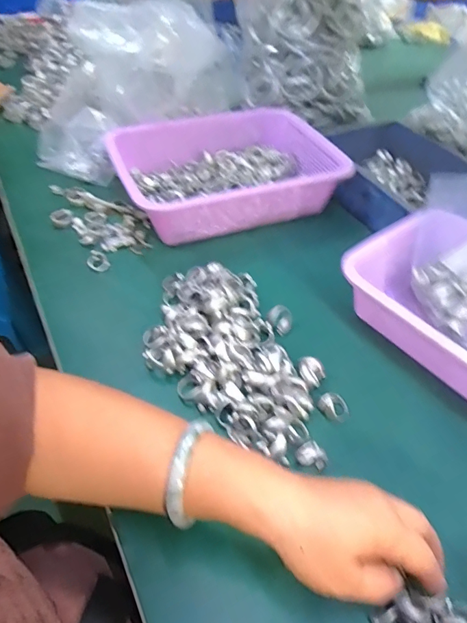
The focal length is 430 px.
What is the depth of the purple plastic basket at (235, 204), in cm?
62.3
